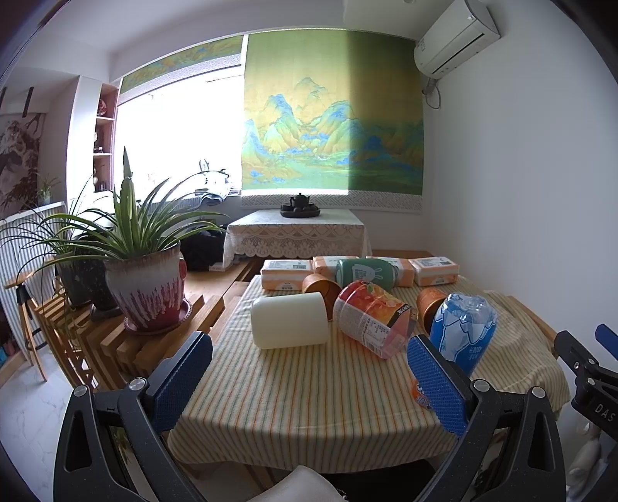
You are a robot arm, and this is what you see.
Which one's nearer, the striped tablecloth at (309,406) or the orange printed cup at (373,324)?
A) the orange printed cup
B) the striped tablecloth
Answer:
B
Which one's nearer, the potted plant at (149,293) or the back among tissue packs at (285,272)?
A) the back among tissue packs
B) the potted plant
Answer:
B
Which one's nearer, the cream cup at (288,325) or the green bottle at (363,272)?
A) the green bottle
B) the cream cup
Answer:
B
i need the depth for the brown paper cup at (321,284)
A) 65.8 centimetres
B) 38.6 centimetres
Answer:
B
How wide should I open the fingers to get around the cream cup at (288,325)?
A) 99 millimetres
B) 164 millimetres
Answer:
A
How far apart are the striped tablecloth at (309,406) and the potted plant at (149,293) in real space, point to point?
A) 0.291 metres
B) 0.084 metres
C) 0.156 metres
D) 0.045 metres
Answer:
A
